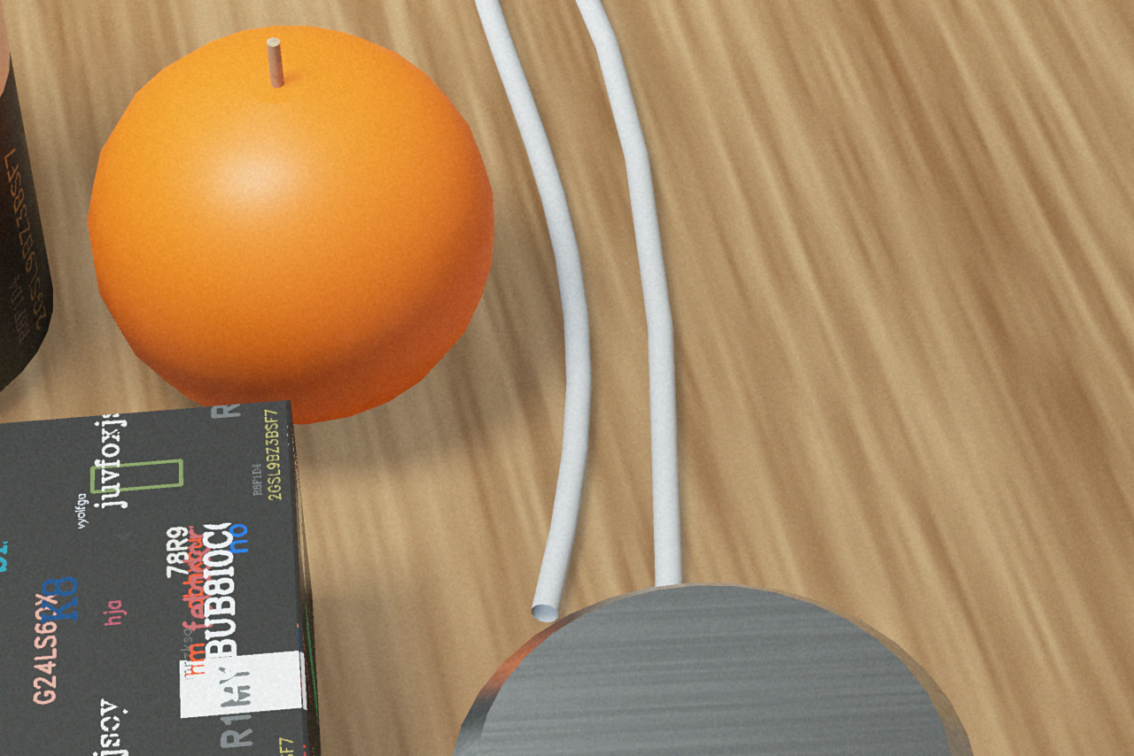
What's the camera depth reading for pixel (x=36, y=110)? Report lengths in centimeters. -> 71.2 centimeters.
What's the camera depth reading for pixel (x=745, y=67)? Report lengths in centimeters. -> 71.8 centimeters.
What's the camera depth reading for pixel (x=235, y=269)? Report lengths in centimeters. -> 59.4 centimeters.
What's the camera depth reading for pixel (x=926, y=644)? Report lengths in centimeters. -> 60.3 centimeters.
